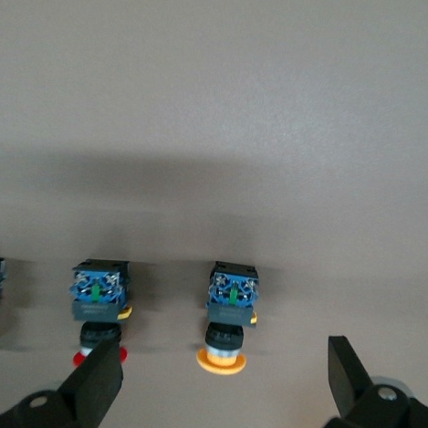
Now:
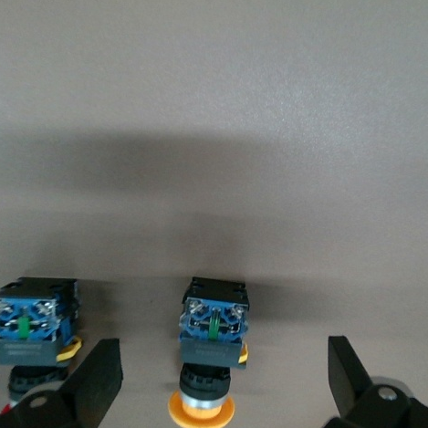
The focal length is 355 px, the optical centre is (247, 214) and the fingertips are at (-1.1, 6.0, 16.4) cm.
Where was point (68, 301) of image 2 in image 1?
[124, 277]
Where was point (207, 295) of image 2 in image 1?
[228, 271]
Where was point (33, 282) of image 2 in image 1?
[99, 262]
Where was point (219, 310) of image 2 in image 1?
[237, 283]
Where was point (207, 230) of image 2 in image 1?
[226, 226]
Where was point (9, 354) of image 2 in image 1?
[84, 312]
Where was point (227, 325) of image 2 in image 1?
[243, 294]
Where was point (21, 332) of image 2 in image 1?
[93, 296]
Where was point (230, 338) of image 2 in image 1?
[245, 303]
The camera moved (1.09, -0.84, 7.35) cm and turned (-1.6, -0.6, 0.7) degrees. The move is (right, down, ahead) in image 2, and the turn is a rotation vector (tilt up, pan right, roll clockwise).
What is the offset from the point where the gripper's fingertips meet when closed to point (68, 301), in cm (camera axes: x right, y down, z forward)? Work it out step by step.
Same point in image 1: (124, 277)
Lens distortion: small
Corrected for the turn = (124, 277) rotated by (1.6, 0.6, -0.7) degrees = (129, 268)
Shift in x = 129 - 68 = 61 px
Pixels from centre = 129 - 247 = -118 px
Depth = (focal length × move right - pixels from centre × move ahead) / shift = (355 × 1.09 - (-118) × 7.35) / 61 = (386.95 - (-867.3)) / 61 = 1254.25 / 61 = 20.6 cm
Right of the camera = (x - centre x) × depth / focal length = (68 - 247) × 20.6 / 355 = -10.4 cm
Down from the camera = (y - centre y) × depth / focal length = (301 - 214) × 20.6 / 355 = 5.0 cm
Offset = (right, down, depth) - fingertips = (-10.4, 5.0, 20.6) - (-1.1, 6.0, 16.4) = (-9.3, -1.0, 4.2) cm
Between the fingers? no
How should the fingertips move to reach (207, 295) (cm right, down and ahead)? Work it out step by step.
Same point in image 1: (228, 271)
Lens distortion: small
Corrected for the turn = (228, 271) rotated by (1.6, 0.6, -0.7) degrees = (232, 261)
Shift in y = 261 - 295 = -34 px
Pixels from centre = 261 - 214 = 47 px
Depth = (focal length × move down - pixels from centre × move ahead) / shift = (355 × (-0.84) - 47 × 7.35) / (-34) = (-298.2 - 345.45) / (-34) = -643.65 / (-34) = 18.9 cm
Right of the camera = (x - centre x) × depth / focal length = (207 - 247) × 18.9 / 355 = -2.1 cm
Down from the camera = (y - centre y) × depth / focal length = (295 - 214) × 18.9 / 355 = 4.3 cm
Offset = (right, down, depth) - fingertips = (-2.1, 4.3, 18.9) - (-1.1, 6.0, 16.4) = (-1.0, -1.7, 2.5) cm
Between the fingers? no
